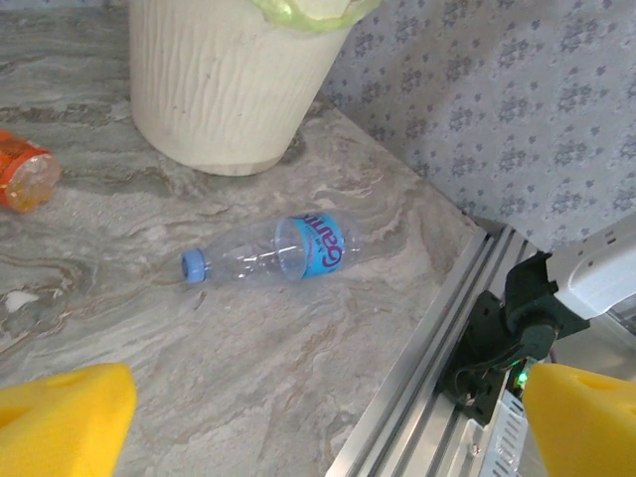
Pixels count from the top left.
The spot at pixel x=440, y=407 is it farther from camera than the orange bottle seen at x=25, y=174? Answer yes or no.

Yes

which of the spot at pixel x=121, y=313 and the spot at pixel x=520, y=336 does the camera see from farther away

spot at pixel x=520, y=336

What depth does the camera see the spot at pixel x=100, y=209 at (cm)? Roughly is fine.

41

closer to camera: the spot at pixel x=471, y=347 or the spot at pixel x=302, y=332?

spot at pixel x=302, y=332

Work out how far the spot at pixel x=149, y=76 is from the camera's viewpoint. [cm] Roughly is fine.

42

